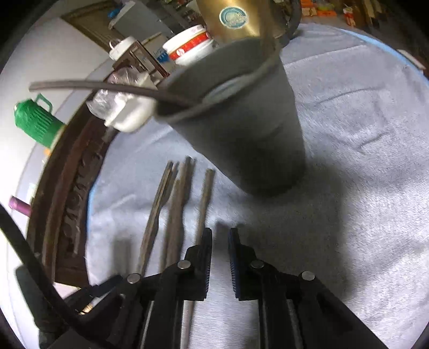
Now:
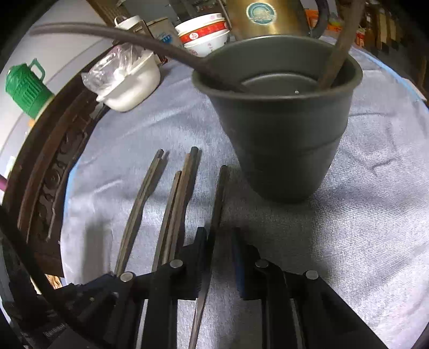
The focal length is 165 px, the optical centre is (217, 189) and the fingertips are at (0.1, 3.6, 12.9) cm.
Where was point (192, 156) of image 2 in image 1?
[186, 165]
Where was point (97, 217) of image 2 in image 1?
[117, 229]
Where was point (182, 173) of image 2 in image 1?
[180, 181]
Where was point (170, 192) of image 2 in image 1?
[172, 199]
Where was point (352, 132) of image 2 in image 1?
[335, 114]
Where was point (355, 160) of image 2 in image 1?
[338, 142]
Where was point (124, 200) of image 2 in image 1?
[137, 212]
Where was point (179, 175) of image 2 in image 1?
[177, 183]
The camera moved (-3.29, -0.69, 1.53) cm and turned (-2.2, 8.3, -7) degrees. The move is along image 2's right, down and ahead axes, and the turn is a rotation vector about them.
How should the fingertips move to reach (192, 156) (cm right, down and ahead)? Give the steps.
In image 1: (186, 165)
Lens distortion: small
With the camera's turn undone = (186, 165) rotated by (2.2, -8.3, 7) degrees = (164, 152)
Shift in x = 164 - 192 = -28 px
Pixels from centre = 164 - 217 = -53 px
Depth = (focal length × move right - pixels from centre × move ahead) / shift = (165 × (-3.29) - (-53) × 1.53) / (-28) = (-542.85 - (-81.09)) / (-28) = -461.76 / (-28) = 16.5 cm
Right of the camera = (x - centre x) × depth / focal length = (192 - 217) × 16.5 / 165 = -2.5 cm
Down from the camera = (y - centre y) × depth / focal length = (156 - 189) × 16.5 / 165 = -3.3 cm
Offset = (right, down, depth) - fingertips = (-2.5, -3.3, 16.5) - (0.1, 3.6, 12.9) = (-2.6, -6.9, 3.6) cm
Between the fingers? no
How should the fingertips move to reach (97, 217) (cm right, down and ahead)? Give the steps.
In image 1: (117, 229)
Lens distortion: too large to triangulate
Depth by eye ≈ 21.0 cm
Right of the camera ≈ -19.2 cm
Down from the camera ≈ 4.5 cm
Offset = (right, down, depth) - fingertips = (-19.2, 4.5, 21.0) - (0.1, 3.6, 12.9) = (-19.3, 0.9, 8.1) cm
Between the fingers? no
